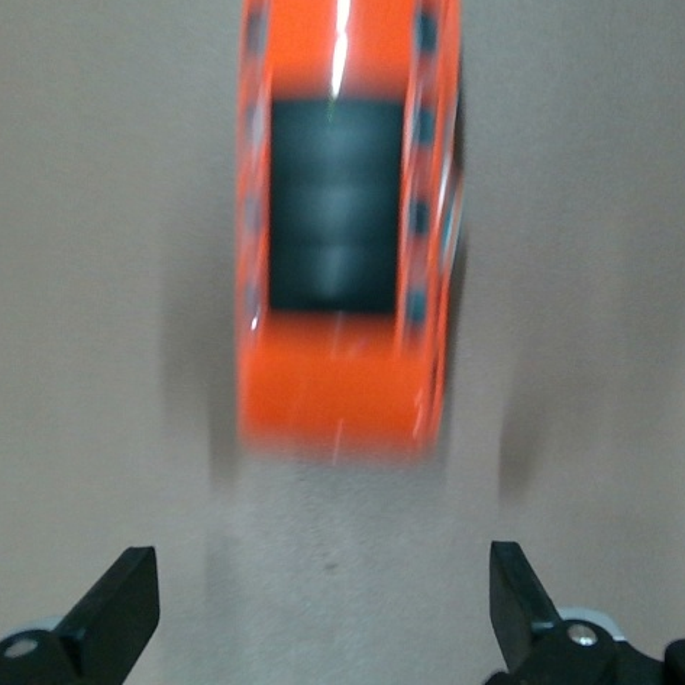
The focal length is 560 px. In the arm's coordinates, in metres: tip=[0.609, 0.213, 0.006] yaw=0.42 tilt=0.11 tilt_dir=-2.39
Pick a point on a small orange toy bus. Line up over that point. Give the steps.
Small orange toy bus: pixel (349, 191)
Spot straight below the gripper: (331, 543)
Gap right in the image ~ 0.012 m
Gap up in the image ~ 0.100 m
Image right, in the arm's axes = (cos(yaw), sin(yaw)) = (cos(0.42), sin(0.42)) = (0.913, 0.408)
Image up, in the arm's axes = (-sin(yaw), cos(yaw)) = (-0.408, 0.913)
Move = gap right * image right + gap up * image up = 0.012 * (0.913, 0.408) + 0.100 * (-0.408, 0.913) = (-0.030, 0.096) m
New position = tip + move = (0.609, 0.213) + (-0.030, 0.096) = (0.579, 0.309) m
Distance to move = sqrt((-0.030)**2 + 0.096**2) = 0.101 m
Already lined up (within 0.02 m)? 0.101 >= 0.02, so no
